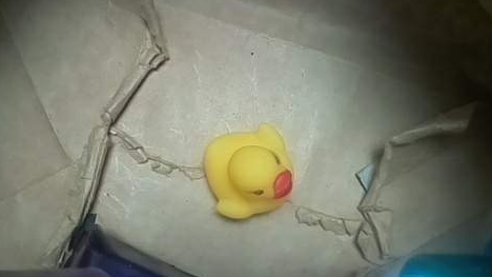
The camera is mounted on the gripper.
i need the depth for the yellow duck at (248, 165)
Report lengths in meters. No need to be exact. I'd estimate 0.11 meters.
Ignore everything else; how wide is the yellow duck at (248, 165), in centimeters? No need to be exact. I'd put it at 3 centimeters.
